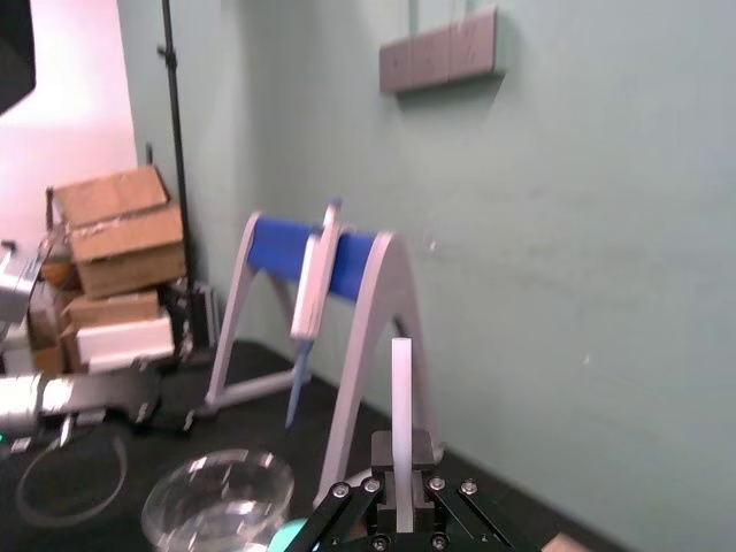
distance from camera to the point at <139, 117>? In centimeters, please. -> 226.7 centimeters, roughly.
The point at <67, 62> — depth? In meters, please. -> Looks like 2.137 meters.
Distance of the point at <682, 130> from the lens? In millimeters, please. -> The point at <682, 130> sits about 550 millimeters away.
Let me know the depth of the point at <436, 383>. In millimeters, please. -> It's about 933 millimeters away.
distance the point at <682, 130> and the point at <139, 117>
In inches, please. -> 94.7 inches
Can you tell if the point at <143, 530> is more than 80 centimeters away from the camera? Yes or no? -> No.
